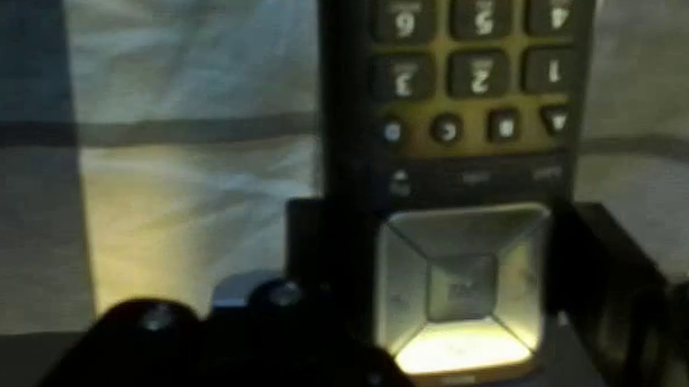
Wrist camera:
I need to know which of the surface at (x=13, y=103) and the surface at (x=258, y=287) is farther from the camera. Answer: the surface at (x=13, y=103)
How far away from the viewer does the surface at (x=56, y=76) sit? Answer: 231 mm
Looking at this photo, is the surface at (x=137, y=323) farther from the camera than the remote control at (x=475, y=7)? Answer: no
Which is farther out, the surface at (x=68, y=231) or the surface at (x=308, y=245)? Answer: the surface at (x=68, y=231)
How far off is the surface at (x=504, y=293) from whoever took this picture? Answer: 159 mm
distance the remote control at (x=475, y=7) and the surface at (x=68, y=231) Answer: 166 mm
